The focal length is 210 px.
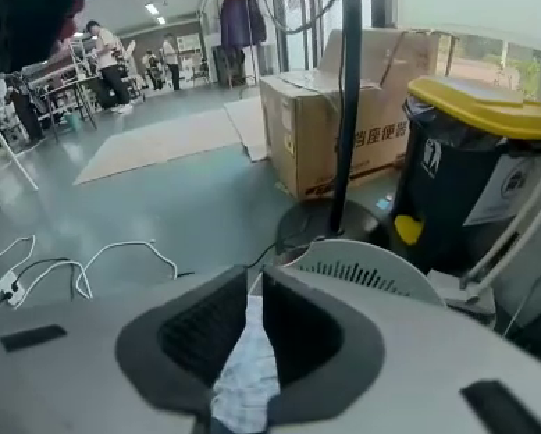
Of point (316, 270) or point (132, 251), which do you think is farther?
point (132, 251)

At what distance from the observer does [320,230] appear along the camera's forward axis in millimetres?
777

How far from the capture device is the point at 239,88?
2.748 metres

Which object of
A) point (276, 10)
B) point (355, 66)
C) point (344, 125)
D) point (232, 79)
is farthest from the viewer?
point (232, 79)

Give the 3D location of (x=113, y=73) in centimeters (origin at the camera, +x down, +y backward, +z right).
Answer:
(-210.1, -219.4, -246.0)

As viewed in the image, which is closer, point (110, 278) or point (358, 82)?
point (358, 82)

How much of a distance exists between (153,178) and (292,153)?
867mm

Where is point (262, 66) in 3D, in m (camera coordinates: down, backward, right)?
(-2.313, -2.672, -0.100)

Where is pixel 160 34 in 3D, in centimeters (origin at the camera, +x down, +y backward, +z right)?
(-407.7, -320.0, -254.0)

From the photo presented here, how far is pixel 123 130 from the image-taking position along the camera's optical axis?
1.867 metres

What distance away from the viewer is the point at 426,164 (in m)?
0.524

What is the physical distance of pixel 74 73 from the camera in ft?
7.744

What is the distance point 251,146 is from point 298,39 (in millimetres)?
1459

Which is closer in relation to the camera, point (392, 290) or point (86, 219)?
point (392, 290)

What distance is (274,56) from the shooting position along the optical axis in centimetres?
247.9

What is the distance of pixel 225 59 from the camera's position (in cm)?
271.6

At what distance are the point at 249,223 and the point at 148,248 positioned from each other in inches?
16.69

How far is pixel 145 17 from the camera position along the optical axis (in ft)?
9.679

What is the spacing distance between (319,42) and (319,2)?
356 millimetres

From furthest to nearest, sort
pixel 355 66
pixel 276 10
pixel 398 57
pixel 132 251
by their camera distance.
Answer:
pixel 276 10, pixel 132 251, pixel 398 57, pixel 355 66

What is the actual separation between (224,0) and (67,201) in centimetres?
275.8

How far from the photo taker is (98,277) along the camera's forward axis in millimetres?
674

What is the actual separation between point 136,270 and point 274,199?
0.629 metres
